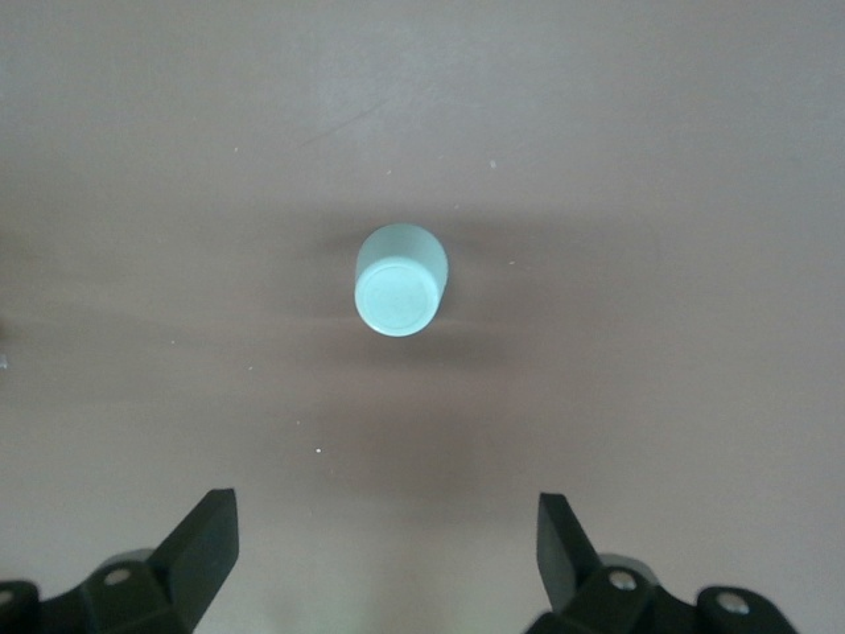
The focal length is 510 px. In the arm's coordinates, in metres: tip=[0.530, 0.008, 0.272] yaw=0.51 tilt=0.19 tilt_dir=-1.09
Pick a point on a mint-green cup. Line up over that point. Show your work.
Mint-green cup: at (400, 280)
Spot straight below the gripper: (408, 321)
Error right in the picture ≈ -0.004 m
Error up in the picture ≈ 0.029 m
Picture right, in the arm's axes = (cos(yaw), sin(yaw)) = (cos(0.51), sin(0.51)) = (0.873, 0.488)
Picture up, in the arm's axes = (-sin(yaw), cos(yaw)) = (-0.488, 0.873)
Move = error right · picture right + error up · picture up = -0.004 · (0.873, 0.488) + 0.029 · (-0.488, 0.873) = (-0.018, 0.023) m
Target = tip + move = (0.530, 0.008) + (-0.018, 0.023) = (0.512, 0.031) m
Length of the move = √((-0.018)² + 0.023²) = 0.029 m
Lined up already (within 0.02 m)? 0.029 ≥ 0.02, so no
